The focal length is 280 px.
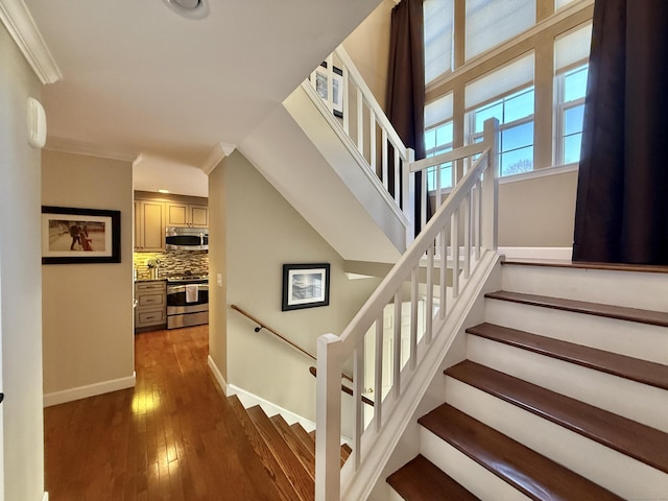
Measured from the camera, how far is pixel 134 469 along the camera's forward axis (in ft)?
5.78

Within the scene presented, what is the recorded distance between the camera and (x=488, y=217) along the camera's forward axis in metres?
1.84

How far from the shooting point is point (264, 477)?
171 cm

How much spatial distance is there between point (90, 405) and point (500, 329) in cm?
333

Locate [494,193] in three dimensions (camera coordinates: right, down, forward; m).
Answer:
(1.03, -0.37, 1.81)

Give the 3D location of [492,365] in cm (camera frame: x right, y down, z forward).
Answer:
(80, 59, 143)

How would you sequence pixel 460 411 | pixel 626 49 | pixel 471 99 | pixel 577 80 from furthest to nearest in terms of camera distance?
pixel 471 99 > pixel 577 80 > pixel 626 49 > pixel 460 411

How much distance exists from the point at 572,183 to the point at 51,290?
4672mm

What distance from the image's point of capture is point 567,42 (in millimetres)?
2551

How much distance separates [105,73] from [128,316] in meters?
2.22

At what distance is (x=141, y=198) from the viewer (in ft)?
15.8

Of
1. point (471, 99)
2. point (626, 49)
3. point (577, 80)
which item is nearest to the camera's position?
point (626, 49)

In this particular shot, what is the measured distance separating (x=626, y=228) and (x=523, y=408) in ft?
5.20

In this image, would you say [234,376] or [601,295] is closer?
[601,295]

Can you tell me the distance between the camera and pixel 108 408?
2.43 metres

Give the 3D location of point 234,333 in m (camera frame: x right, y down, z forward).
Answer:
(-0.95, 0.79, 2.70)

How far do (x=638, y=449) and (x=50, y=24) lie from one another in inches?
103

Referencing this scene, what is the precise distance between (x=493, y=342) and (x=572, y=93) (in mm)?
2565

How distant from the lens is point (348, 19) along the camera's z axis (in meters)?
1.13

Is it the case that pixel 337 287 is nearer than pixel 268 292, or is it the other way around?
pixel 268 292

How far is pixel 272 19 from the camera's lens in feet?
3.63

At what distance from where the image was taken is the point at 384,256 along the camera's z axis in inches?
114

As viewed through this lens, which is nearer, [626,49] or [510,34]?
[626,49]
